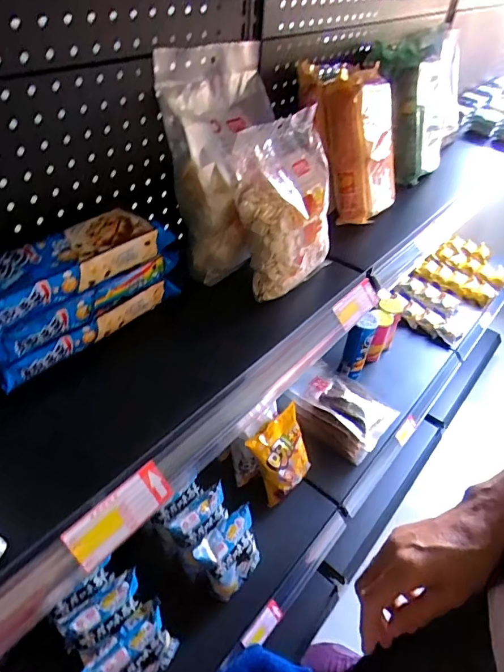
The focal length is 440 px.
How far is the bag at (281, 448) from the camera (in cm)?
98.8
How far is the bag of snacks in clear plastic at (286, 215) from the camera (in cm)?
56.1
